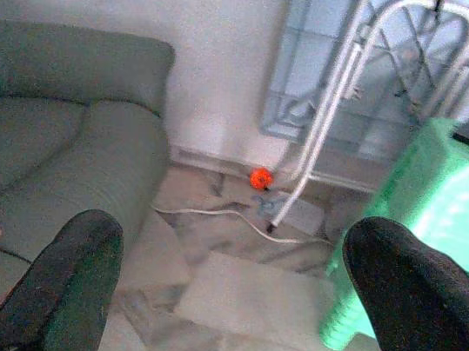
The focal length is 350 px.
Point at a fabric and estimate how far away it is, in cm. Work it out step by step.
Position in the image: (30, 60)
Opposite edges: (60, 97), (68, 27)
Apparent size = √((68 - 60)² + (97 - 27)²) = 70 px
Actual size ≈ 18.4 cm
Depth = focal length × actual size / apparent size = 350 × 18.4 / 70 = 92.0 cm
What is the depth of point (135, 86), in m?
0.869
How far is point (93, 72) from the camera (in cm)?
86.7
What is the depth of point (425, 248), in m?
0.078
